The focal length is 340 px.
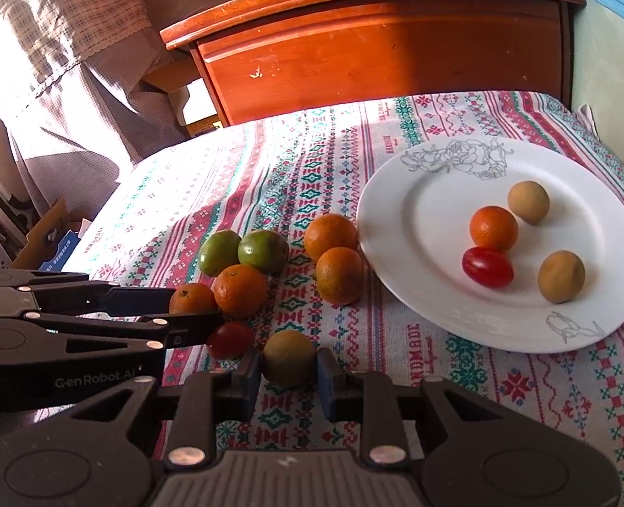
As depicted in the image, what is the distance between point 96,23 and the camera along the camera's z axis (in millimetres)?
401

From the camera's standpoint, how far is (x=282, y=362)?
0.134 metres

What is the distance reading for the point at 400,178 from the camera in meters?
0.247

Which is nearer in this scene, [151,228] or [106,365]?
[106,365]

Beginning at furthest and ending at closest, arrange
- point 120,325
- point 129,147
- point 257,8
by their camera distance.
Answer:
point 129,147, point 257,8, point 120,325

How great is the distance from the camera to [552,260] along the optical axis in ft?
0.481

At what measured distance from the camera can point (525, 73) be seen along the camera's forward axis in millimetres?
299

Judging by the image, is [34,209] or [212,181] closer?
[212,181]

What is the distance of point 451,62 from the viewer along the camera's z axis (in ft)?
1.035

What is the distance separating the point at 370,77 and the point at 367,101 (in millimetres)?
29

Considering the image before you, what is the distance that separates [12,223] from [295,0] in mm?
773

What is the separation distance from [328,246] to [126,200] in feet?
0.959

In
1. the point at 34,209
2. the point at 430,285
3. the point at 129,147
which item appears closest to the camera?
the point at 430,285

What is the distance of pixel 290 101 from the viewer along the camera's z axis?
15.19 inches

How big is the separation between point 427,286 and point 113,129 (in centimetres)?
55.7

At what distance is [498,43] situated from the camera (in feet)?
0.933

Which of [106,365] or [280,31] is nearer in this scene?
[106,365]

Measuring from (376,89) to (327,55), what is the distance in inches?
2.66

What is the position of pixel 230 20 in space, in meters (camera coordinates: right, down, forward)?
(-0.083, -0.259, 0.305)

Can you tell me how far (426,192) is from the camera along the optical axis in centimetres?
24.0

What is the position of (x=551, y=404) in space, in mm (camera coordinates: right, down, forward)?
(116, 68, 120)

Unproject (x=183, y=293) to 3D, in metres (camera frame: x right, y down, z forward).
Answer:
(-0.078, 0.024, 0.197)

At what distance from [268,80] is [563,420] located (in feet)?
1.369
